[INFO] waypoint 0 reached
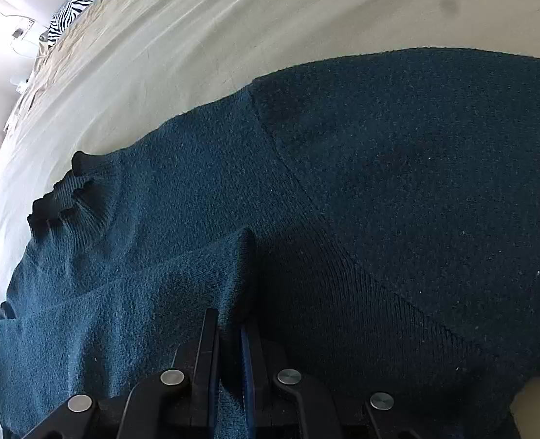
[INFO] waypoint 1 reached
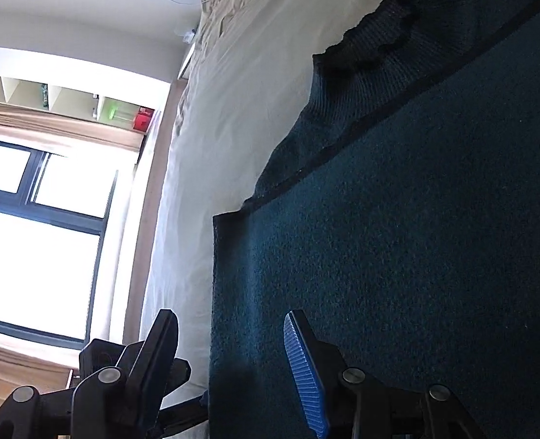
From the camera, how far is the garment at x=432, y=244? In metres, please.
Around 0.141 meters

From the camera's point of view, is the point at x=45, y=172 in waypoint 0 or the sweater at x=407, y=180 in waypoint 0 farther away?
The point at x=45, y=172 in waypoint 0

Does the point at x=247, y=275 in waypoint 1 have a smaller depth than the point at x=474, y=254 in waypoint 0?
Nope

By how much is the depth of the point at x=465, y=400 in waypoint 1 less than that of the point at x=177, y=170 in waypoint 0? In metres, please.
0.072 meters

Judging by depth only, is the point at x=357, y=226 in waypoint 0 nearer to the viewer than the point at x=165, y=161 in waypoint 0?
Yep

